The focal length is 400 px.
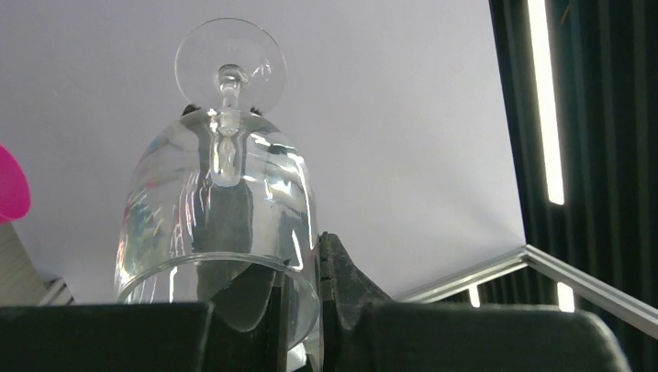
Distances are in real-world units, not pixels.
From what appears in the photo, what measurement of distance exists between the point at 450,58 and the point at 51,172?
74.2 cm

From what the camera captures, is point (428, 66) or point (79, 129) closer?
point (79, 129)

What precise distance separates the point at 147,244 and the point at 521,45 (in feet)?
8.126

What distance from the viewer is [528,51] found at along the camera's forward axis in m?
2.165

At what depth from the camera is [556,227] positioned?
8.027 ft

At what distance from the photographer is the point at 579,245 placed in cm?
232.2

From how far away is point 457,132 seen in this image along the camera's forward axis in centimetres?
80.6

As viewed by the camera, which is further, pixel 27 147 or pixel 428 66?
pixel 428 66

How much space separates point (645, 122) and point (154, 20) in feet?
6.290

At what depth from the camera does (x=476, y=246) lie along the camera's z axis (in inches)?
34.72

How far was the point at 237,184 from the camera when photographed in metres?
0.119

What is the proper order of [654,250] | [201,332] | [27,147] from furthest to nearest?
[654,250] > [27,147] > [201,332]

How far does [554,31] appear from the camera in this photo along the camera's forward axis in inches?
77.74

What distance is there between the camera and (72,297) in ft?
2.305

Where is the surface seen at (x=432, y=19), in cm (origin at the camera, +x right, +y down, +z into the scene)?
(18.9, -30.6, 74.1)

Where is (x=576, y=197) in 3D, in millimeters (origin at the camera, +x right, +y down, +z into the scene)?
(1343, 63, 2211)

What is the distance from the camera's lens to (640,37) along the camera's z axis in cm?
160.9

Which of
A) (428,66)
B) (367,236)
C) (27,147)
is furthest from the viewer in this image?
(367,236)

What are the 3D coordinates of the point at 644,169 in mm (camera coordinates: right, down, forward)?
(1363, -69, 1775)

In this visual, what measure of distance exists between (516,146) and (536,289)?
115.4 cm

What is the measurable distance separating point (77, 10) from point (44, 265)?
1.441 ft

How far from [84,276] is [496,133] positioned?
847 mm

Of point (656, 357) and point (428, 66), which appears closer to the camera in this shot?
point (428, 66)
